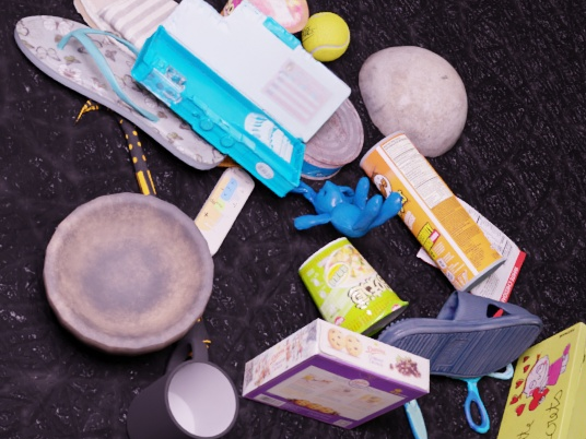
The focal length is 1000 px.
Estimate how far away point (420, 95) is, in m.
1.385
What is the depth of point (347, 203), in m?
1.166
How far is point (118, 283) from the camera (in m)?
0.955
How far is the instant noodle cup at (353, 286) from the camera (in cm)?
116.9
